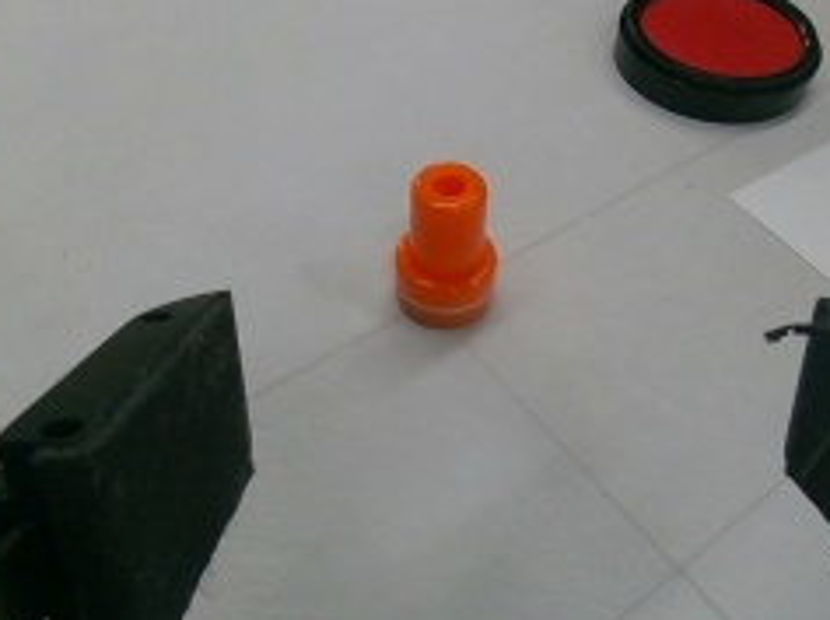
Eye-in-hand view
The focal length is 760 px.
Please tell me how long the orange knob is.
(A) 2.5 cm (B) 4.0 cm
B
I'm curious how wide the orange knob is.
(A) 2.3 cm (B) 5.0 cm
A
